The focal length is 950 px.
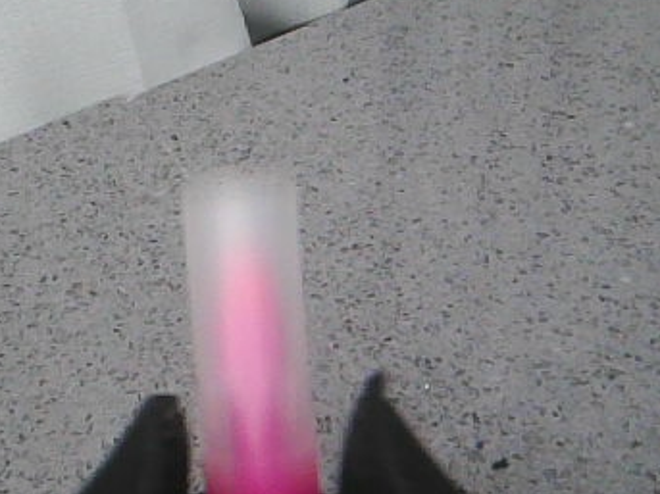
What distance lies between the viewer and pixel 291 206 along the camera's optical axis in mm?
339

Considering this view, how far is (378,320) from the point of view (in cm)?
30.0

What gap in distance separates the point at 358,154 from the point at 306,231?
45 mm

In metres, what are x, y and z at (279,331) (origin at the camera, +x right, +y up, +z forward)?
(-0.005, -0.008, 0.096)

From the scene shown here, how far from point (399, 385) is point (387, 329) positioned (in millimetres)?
21

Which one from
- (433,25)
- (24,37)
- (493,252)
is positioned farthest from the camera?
(433,25)

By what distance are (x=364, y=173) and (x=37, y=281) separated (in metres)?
0.123

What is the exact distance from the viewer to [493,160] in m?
0.349

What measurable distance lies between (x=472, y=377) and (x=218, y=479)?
0.198 m

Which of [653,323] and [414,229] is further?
[414,229]

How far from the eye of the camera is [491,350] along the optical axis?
11.37 inches

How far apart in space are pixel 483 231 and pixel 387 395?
0.241ft

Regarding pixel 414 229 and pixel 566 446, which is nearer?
pixel 566 446

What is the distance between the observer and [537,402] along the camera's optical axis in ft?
0.901

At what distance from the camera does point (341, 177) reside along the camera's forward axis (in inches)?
13.72

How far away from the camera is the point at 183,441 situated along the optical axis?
0.368 feet

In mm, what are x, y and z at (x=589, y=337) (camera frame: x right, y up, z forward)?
(76, -26, 290)

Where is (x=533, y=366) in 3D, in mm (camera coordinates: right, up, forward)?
(59, -34, 284)

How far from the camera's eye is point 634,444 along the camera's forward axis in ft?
0.863

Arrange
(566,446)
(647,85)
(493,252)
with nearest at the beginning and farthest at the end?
(566,446)
(493,252)
(647,85)

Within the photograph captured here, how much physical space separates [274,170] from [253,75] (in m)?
0.063

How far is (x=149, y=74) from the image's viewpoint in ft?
1.274

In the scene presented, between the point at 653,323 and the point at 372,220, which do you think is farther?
the point at 372,220
